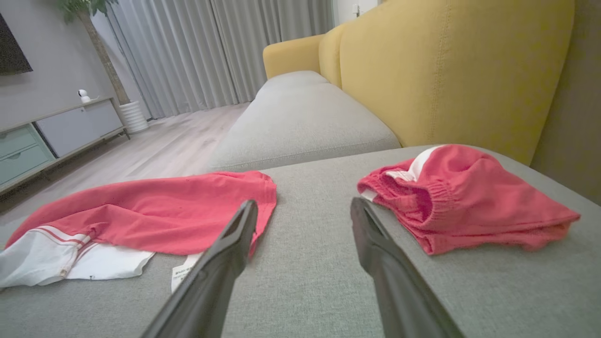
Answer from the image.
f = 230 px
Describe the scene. Two crumpled red and white pieces of clothing lie on a grey-green sofa with a yellow backrest, and two dark gripper fingers reach in from the bottom. Behind the sofa seat are a wood-look floor, long grey curtains, a low cabinet and a potted plant.
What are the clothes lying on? A sofa seat
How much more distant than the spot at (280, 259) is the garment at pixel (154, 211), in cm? approximately 7.9 centimetres
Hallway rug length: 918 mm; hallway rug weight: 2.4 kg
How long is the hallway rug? The hallway rug is 918 mm long.
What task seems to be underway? Picking up or folding clothes
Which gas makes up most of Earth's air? Nitrogen
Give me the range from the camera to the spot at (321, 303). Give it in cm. approximately 19.2 centimetres
